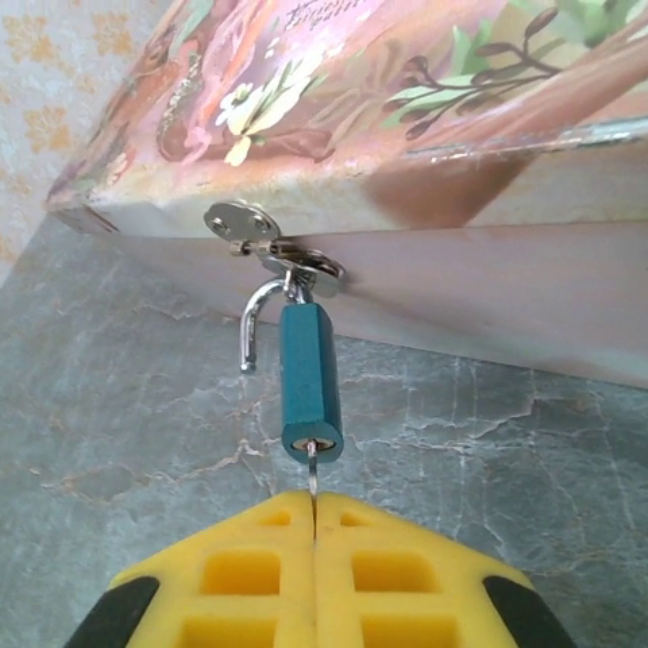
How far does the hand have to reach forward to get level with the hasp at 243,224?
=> 44 mm.
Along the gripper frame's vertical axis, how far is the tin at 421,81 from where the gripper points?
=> 70 mm up.
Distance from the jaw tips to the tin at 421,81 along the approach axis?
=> 22 mm.
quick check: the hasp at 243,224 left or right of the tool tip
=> Left.
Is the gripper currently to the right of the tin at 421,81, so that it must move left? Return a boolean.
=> False
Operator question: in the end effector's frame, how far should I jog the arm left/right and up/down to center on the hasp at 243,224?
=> 17 mm left and 41 mm up.
